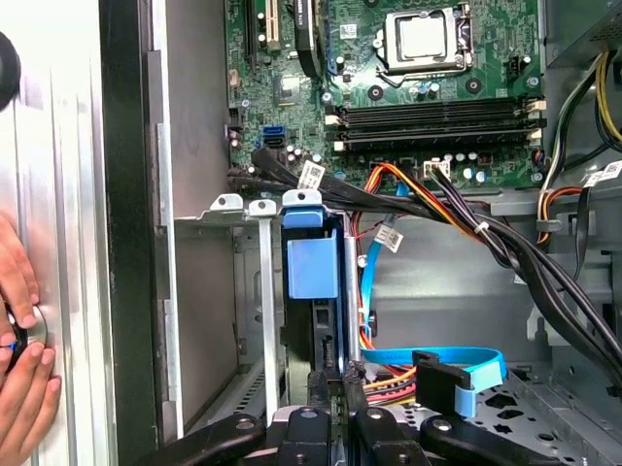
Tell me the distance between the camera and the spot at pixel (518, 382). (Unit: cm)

28.0 cm

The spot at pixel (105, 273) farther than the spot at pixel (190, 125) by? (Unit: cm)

10.5 cm

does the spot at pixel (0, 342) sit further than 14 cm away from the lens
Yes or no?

yes

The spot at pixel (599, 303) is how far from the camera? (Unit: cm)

29.0 cm

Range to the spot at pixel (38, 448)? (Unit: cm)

35.9 cm

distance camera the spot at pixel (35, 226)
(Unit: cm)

36.1 cm

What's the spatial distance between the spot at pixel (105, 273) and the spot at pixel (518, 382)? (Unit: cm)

35.7 cm

